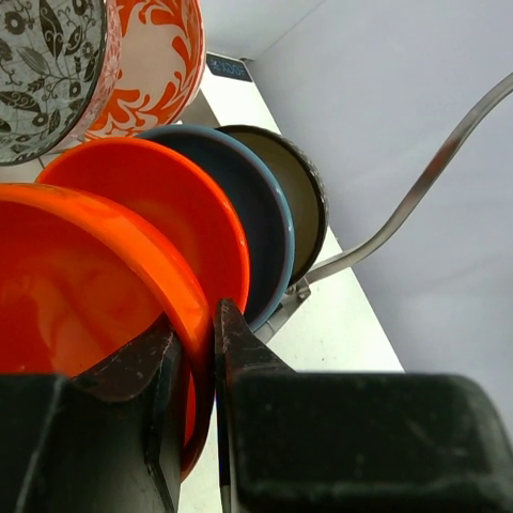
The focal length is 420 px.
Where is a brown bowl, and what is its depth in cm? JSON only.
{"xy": [297, 192], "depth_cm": 24.7}
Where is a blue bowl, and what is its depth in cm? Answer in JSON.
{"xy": [260, 214], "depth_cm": 20.4}
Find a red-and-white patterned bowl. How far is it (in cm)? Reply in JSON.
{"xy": [154, 64], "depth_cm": 28.0}
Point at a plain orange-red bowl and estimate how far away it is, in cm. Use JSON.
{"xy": [15, 290], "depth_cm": 15.7}
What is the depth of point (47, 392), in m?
0.034
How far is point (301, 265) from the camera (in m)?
0.258
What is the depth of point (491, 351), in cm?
58.8
